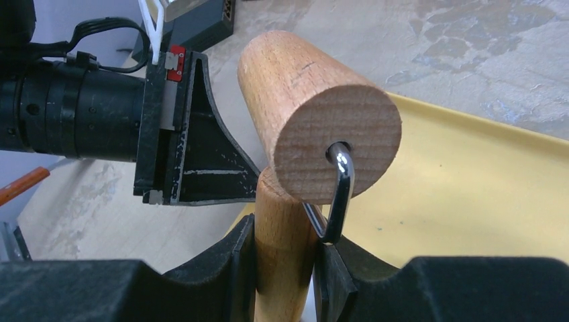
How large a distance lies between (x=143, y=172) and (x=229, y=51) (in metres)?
0.265

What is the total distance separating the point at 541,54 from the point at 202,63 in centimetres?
22.0

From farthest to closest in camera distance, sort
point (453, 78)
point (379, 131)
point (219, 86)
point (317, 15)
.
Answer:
point (219, 86) → point (317, 15) → point (453, 78) → point (379, 131)

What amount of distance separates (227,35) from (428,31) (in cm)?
26.3

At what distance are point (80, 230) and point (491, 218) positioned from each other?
1.496 ft

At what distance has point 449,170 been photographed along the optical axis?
7.33 inches

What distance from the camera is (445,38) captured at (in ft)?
0.757

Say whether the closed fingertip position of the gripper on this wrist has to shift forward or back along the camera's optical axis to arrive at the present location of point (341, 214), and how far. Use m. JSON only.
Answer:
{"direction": "back", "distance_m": 0.076}

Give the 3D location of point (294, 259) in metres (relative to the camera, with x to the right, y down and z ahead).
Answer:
(0.002, 0.033, 0.103)

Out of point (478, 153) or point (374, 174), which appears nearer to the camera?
point (374, 174)

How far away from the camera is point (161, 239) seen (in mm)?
298

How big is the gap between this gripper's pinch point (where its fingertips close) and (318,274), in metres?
0.041

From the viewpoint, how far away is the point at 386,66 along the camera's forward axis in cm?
24.7

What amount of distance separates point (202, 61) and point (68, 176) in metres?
0.440

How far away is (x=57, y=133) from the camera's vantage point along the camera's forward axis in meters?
0.158

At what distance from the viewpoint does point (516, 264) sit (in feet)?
0.112

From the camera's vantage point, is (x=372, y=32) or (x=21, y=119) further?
(x=372, y=32)

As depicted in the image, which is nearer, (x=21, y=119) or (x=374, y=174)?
(x=374, y=174)

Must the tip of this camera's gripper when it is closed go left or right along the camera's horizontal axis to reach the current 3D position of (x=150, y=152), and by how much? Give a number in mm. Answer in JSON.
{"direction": "left", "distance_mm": 78}

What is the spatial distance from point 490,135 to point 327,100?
16.9 cm

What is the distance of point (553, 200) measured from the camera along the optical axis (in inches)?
6.11

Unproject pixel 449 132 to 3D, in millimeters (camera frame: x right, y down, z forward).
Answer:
(108, -22, 196)

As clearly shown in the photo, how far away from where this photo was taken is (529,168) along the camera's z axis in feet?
0.544

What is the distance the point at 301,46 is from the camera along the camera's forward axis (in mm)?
88

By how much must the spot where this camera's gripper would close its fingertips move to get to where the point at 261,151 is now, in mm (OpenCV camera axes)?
(-25, -39, 130)

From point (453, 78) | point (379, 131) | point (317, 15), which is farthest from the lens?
point (317, 15)

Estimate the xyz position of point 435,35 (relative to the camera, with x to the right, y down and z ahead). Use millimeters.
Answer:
(119, -105, 236)
